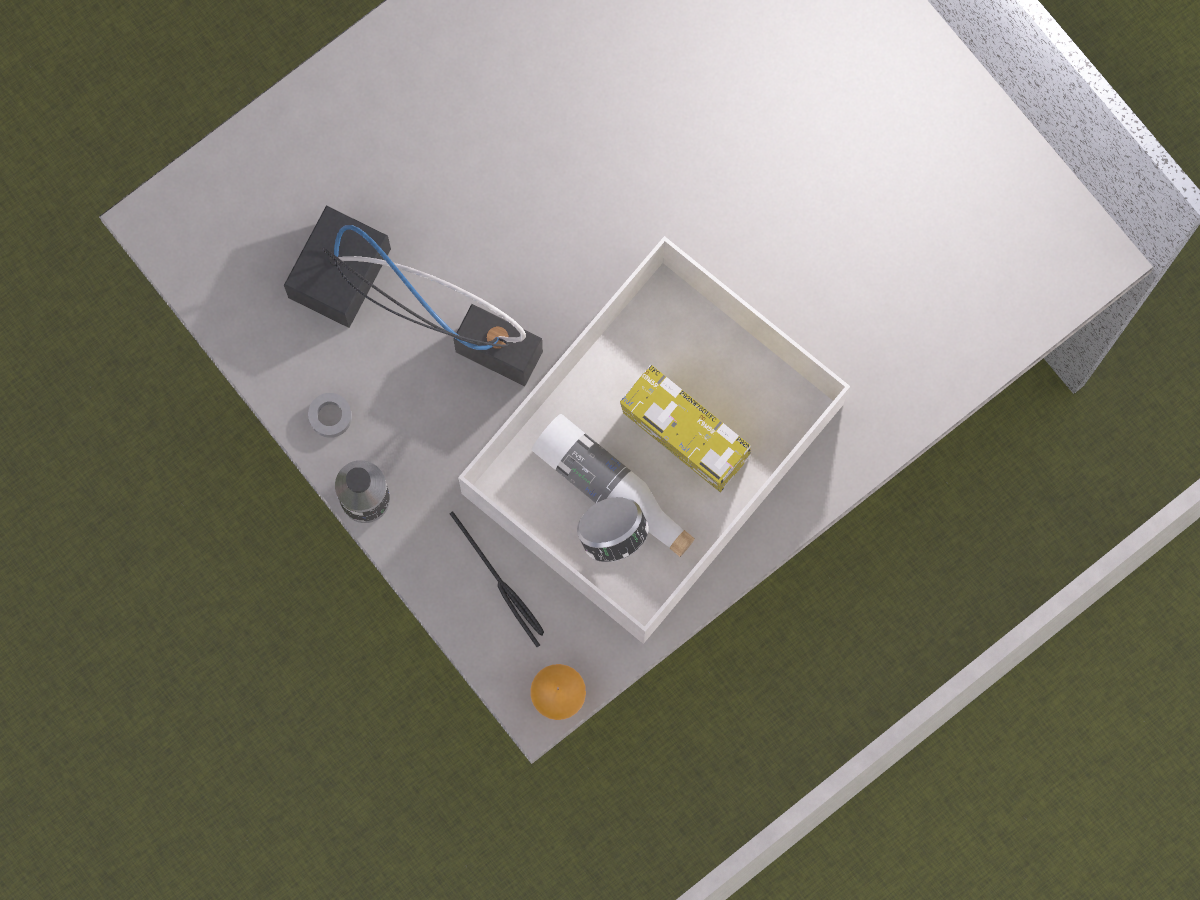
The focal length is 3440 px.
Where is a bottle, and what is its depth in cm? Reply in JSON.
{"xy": [362, 491], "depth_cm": 423.1}
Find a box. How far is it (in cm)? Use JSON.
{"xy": [685, 428], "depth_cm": 427.5}
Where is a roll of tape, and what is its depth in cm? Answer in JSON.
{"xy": [323, 402], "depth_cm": 437.0}
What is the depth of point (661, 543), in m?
4.355
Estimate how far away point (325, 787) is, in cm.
508.2
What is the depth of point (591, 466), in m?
4.312
